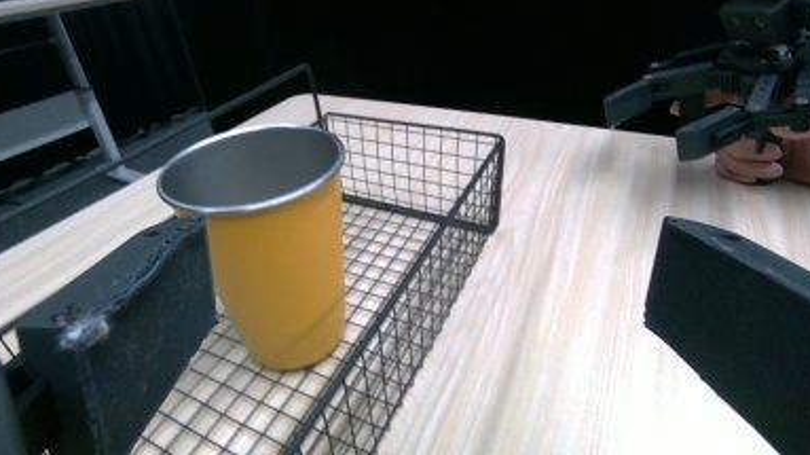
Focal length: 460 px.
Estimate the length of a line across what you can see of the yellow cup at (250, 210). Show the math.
Real size ≈ 11.8 cm
Edges: (250, 130), (250, 354)
Size in pixels = 354 − 130 = 224 px
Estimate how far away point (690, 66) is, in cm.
35.9
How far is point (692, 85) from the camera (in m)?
0.356
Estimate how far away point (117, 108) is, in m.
2.080
